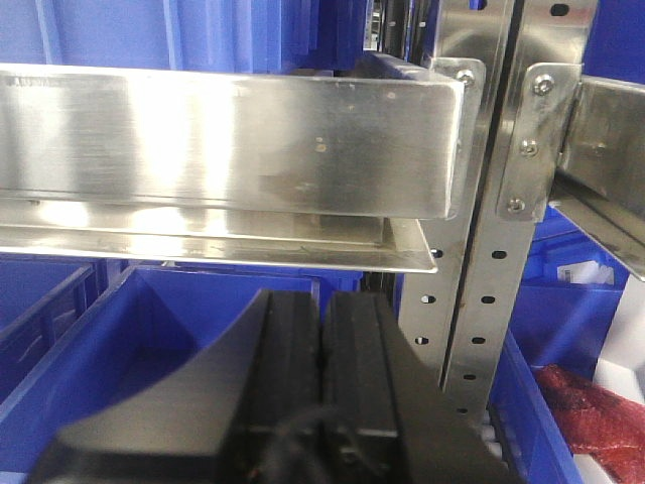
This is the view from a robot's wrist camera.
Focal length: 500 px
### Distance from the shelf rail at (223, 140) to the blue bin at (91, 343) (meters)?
0.627 meters.

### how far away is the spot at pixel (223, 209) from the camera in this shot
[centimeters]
26.6 centimeters.

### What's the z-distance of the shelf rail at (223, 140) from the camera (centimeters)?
24.8 centimeters.

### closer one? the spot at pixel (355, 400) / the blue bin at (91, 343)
The spot at pixel (355, 400).

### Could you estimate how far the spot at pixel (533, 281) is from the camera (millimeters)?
916 millimeters.

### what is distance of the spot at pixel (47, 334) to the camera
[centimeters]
81.7 centimeters.

